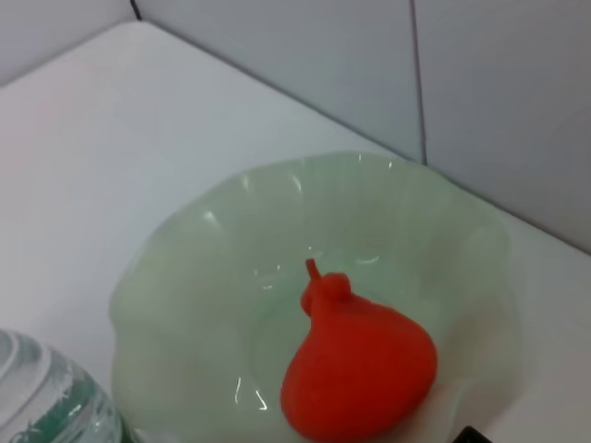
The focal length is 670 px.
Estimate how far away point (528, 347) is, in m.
0.373
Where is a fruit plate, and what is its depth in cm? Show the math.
Pixel: (210, 319)
Opposite edges: (116, 354), (507, 293)
Apparent size = √((507 − 116)² + (354 − 293)²) = 396 px
Actual size ≈ 20.9 cm
Depth = focal length × actual size / apparent size = 670 × 20.9 / 396 = 35.4 cm
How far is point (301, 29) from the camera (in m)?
0.493
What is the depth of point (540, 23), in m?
0.333
